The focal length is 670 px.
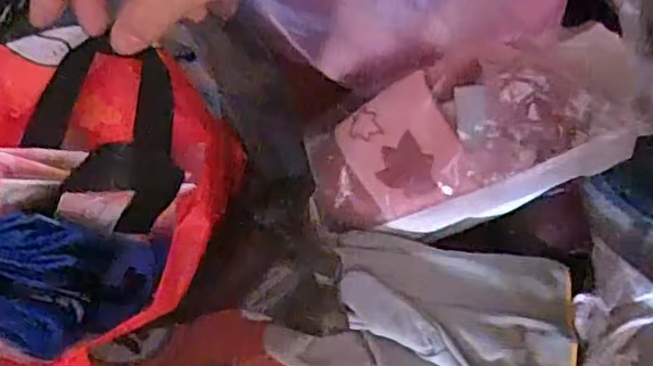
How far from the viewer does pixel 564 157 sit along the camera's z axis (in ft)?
1.71

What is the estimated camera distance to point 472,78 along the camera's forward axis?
0.54 metres

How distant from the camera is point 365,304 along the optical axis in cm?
55.8

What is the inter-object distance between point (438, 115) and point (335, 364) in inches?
8.70

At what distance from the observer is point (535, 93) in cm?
51.2

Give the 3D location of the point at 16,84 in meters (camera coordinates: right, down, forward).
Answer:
(-0.218, -0.069, 0.473)

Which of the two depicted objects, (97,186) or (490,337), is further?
(490,337)

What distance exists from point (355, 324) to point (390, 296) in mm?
38

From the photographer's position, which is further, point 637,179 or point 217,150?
point 637,179

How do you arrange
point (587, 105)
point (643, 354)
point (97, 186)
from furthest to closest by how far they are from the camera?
point (643, 354), point (587, 105), point (97, 186)

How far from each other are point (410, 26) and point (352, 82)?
75mm

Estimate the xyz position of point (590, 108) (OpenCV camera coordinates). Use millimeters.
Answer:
(199, -56, 507)

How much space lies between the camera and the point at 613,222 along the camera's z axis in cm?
67.4

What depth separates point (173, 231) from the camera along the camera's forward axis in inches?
18.45

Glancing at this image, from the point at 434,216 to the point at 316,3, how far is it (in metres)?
0.20

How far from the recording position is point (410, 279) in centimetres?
57.7

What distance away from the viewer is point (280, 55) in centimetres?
59.3

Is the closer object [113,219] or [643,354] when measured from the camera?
[113,219]

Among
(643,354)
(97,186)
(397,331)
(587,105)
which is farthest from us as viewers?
(643,354)

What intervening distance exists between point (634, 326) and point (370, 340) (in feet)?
0.87

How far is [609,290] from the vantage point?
636 millimetres

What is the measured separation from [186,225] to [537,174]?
0.28 m

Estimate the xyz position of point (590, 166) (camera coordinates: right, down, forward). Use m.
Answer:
(0.206, -0.013, 0.525)
